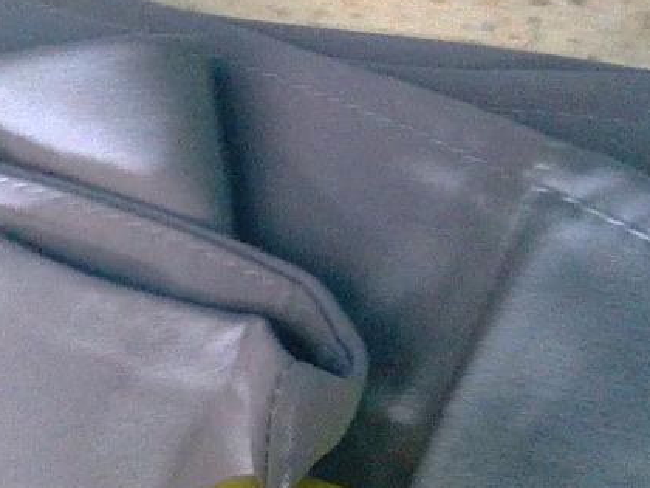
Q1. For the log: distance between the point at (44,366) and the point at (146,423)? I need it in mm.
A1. Approximately 24 millimetres.

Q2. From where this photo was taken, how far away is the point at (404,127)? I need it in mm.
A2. Approximately 102 millimetres.

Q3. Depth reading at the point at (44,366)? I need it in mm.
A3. Approximately 108 millimetres.

